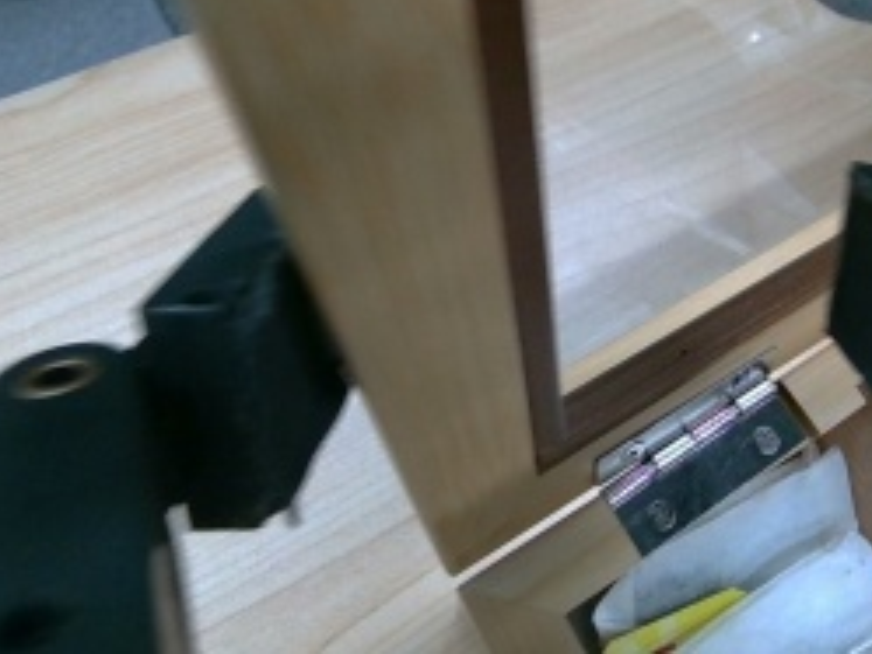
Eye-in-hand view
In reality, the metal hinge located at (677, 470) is 1.7 centimeters wide.
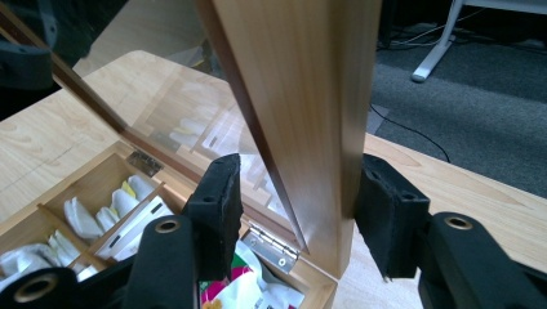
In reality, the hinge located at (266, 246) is 1.5 centimeters wide.
